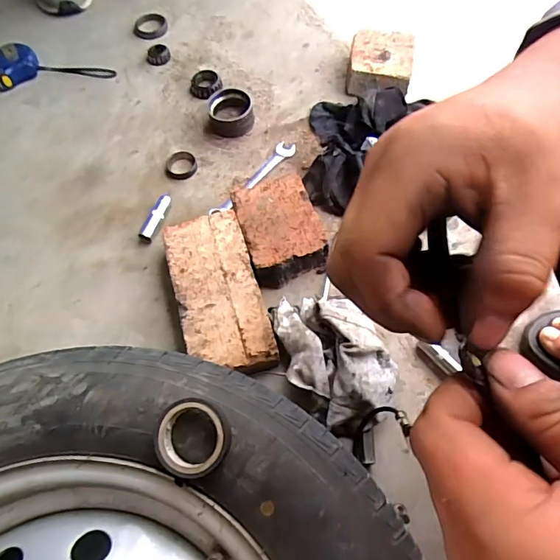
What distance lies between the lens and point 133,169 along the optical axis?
75.6cm

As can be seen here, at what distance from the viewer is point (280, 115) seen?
31.43 inches

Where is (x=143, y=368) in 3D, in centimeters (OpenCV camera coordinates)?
(-12.1, 7.9, 40.3)

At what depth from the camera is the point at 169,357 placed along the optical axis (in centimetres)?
41.9

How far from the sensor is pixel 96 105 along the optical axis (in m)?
0.819

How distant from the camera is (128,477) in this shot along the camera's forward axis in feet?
1.229

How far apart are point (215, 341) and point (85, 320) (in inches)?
7.83

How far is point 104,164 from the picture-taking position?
75.9 cm

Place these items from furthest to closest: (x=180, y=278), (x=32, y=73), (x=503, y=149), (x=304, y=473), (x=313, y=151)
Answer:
(x=32, y=73) → (x=313, y=151) → (x=180, y=278) → (x=304, y=473) → (x=503, y=149)

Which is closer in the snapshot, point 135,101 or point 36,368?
point 36,368

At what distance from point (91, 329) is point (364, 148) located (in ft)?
1.590

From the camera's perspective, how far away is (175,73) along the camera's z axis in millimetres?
847

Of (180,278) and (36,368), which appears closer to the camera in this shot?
(36,368)

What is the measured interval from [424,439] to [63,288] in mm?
619

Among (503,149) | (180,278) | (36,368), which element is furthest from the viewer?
(180,278)

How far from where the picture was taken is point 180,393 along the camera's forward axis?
38.6cm

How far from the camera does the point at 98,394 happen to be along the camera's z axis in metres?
0.385

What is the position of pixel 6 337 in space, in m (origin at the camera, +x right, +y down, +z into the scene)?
(-0.379, 0.079, 0.629)

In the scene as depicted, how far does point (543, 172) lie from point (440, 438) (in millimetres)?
99

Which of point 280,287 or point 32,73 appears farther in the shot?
point 32,73

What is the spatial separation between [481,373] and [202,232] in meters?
0.510

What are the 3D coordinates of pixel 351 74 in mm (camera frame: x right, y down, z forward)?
(119, -345, 761)

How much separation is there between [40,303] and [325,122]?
0.530 meters
